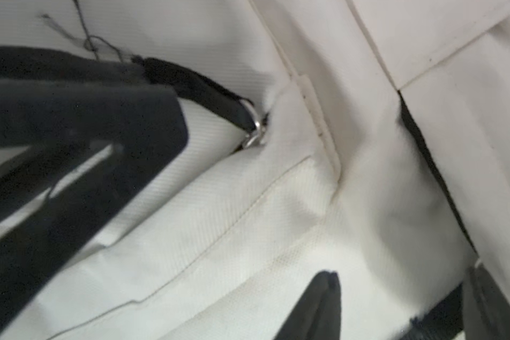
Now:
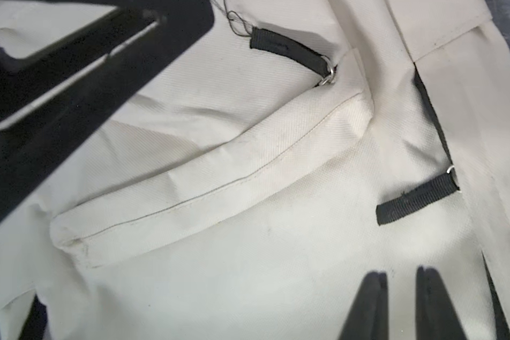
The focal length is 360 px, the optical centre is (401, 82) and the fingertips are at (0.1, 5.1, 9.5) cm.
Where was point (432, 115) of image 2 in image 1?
[435, 175]
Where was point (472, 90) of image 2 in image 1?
[497, 131]
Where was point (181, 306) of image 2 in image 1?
out of view
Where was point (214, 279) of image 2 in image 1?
out of view
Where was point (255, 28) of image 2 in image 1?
[136, 58]
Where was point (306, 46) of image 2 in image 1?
[217, 84]
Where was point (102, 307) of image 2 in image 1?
out of view
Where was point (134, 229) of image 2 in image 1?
out of view
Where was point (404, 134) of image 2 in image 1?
[394, 203]
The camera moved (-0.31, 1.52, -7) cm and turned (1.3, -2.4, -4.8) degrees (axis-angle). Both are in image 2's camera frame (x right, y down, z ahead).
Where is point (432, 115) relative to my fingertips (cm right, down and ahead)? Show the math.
In image 1: (435, 175)
Lens distortion: small
Corrected for the turn = (435, 175) rotated by (-1.3, 2.4, 4.8) degrees = (442, 187)
Parallax in y = 187 - 115 = 72 px
Pixels from centre = 187 - 82 = 105 px
Depth = (focal length × move down - pixels from centre × move ahead) / parallax = (360 × 1.52 - 105 × (-7)) / 72 = (547.2 - (-735)) / 72 = 1282.2 / 72 = 17.8 cm
Right of the camera = (x - centre x) × depth / focal length = (432 - 401) × 17.8 / 360 = 1.5 cm
Down from the camera = (y - centre y) × depth / focal length = (115 - 82) × 17.8 / 360 = 1.6 cm
From the fingertips = (right, down, depth) - fingertips = (1.5, 1.6, 17.8) - (0.1, 5.1, 9.5) = (1.4, -3.5, 8.3) cm
Between the fingers? no
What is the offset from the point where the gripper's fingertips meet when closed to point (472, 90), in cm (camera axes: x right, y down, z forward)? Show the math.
In image 1: (497, 131)
Lens distortion: small
Corrected for the turn = (497, 131) rotated by (-1.3, 2.4, 4.8) degrees = (509, 149)
Parallax in y = 149 - 90 = 59 px
Pixels from centre = 149 - 82 = 67 px
Depth = (focal length × move down - pixels from centre × move ahead) / parallax = (360 × 1.52 - 67 × (-7)) / 59 = (547.2 - (-469)) / 59 = 1016.2 / 59 = 17.2 cm
Right of the camera = (x - centre x) × depth / focal length = (472 - 401) × 17.2 / 360 = 3.4 cm
Down from the camera = (y - centre y) × depth / focal length = (90 - 82) × 17.2 / 360 = 0.4 cm
From the fingertips = (right, down, depth) - fingertips = (3.4, 0.4, 17.2) - (0.1, 5.1, 9.5) = (3.3, -4.7, 7.7) cm
Between the fingers? no
